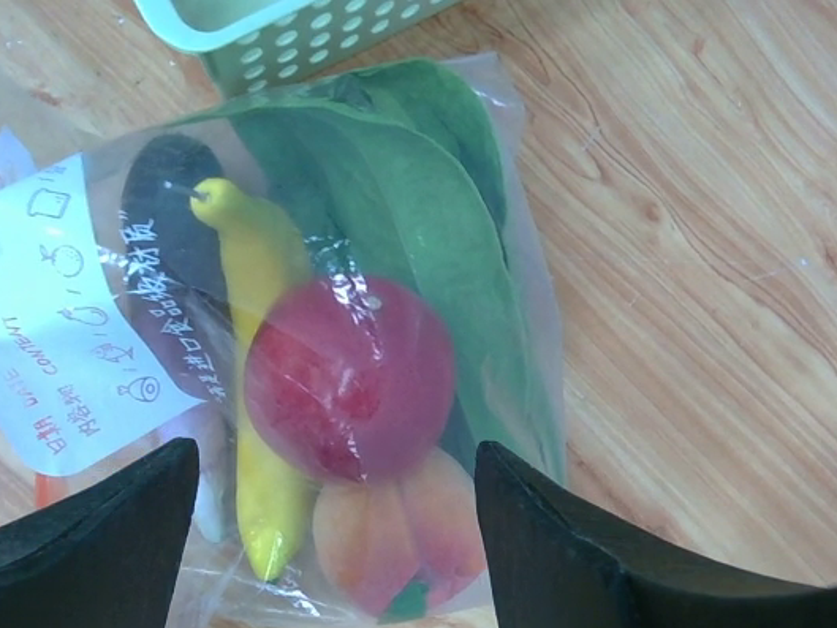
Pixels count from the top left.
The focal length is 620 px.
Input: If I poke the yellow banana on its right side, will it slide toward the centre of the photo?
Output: No.
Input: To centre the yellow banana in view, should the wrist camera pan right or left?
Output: Left.
